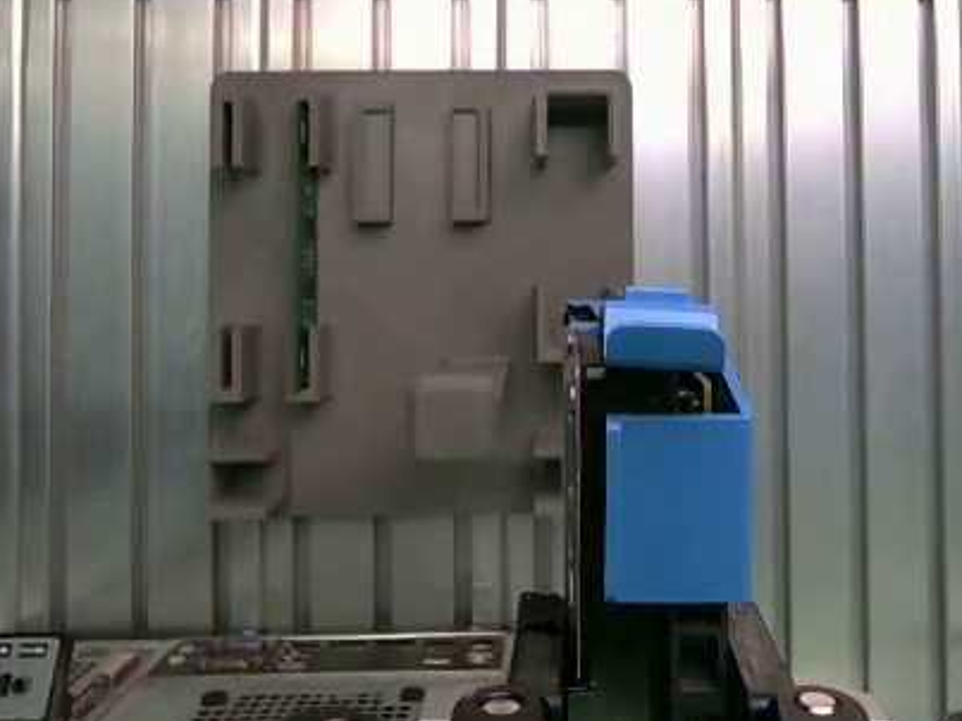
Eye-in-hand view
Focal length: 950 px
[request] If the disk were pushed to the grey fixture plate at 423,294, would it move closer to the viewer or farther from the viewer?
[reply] farther
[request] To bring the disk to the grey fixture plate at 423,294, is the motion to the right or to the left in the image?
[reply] left
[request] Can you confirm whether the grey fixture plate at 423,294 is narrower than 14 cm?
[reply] no
